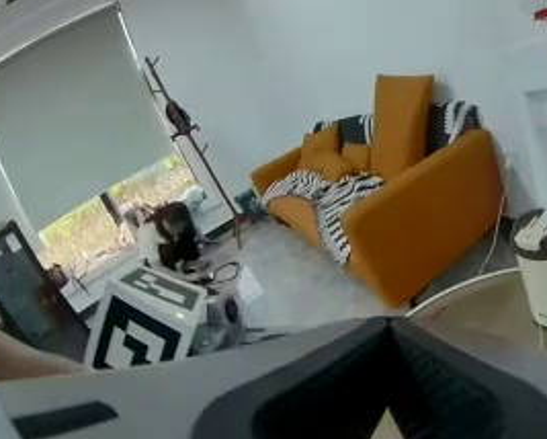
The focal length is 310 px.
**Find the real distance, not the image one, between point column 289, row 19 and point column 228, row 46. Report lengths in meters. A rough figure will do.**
Approximately 1.09 meters.

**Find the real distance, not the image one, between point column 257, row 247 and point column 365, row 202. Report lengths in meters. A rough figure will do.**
Approximately 1.68 meters.

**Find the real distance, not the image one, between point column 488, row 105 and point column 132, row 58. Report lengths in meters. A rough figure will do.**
Approximately 3.09 meters.

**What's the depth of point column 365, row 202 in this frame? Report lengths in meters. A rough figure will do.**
Somewhere near 0.89 meters.

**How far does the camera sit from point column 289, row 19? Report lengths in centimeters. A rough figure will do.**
Somewhere near 188 centimeters.

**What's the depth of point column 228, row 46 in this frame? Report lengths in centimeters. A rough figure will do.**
About 279 centimeters.

